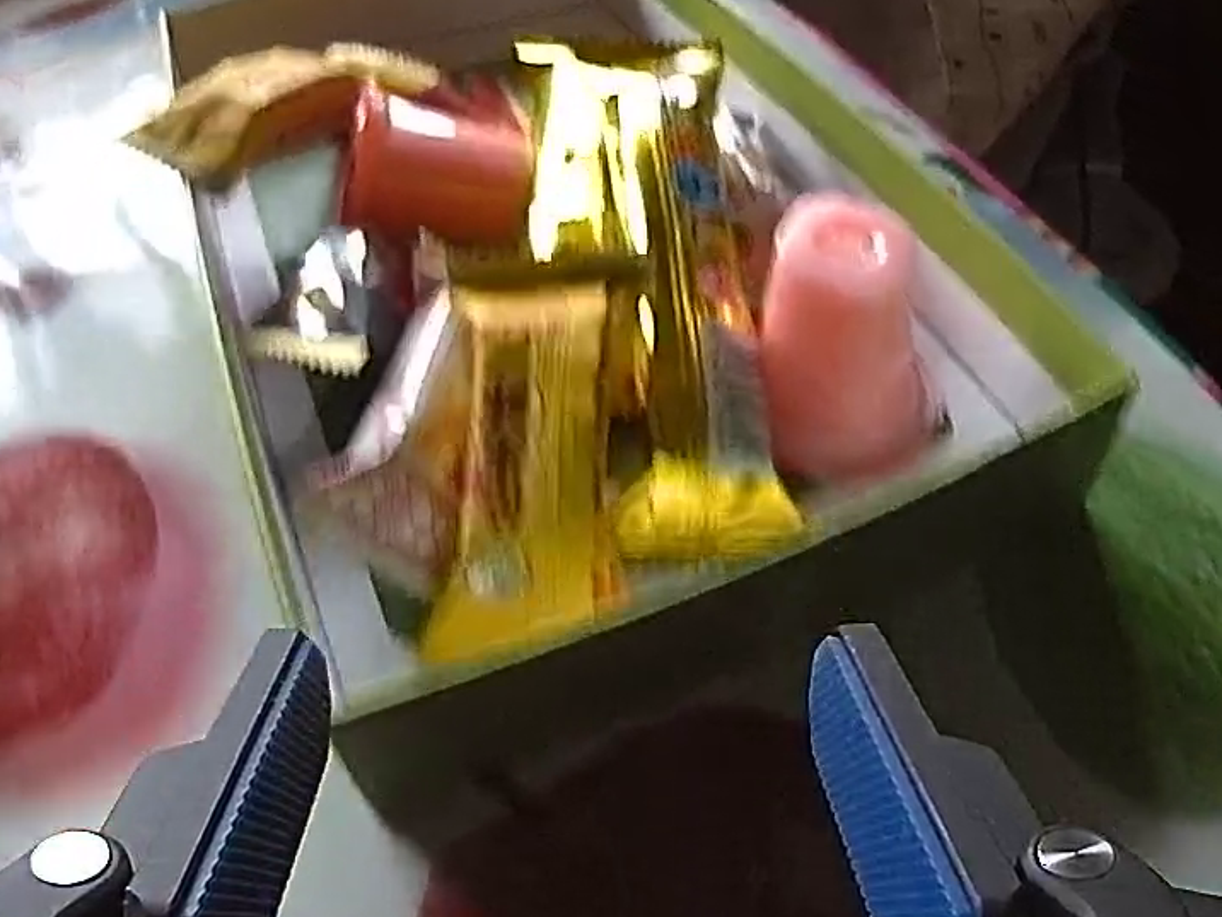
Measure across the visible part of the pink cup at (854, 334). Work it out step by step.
Actual span ≈ 3.0 cm
Endpoints: (757, 348), (916, 326)
Apparent span = √((916 − 757)² + (348 − 326)²) = 161 px
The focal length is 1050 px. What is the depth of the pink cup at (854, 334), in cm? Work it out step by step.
Depth = focal length × actual span ÷ apparent span = 1050 × 3.0 ÷ 161 = 19.6 cm
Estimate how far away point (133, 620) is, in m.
0.19
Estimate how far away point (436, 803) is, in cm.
15.9
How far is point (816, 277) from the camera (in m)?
0.18
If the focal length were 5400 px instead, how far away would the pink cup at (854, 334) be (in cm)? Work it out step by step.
Depth = focal length × actual span ÷ apparent span = 5400 × 3.0 ÷ 161 = 100.6 cm
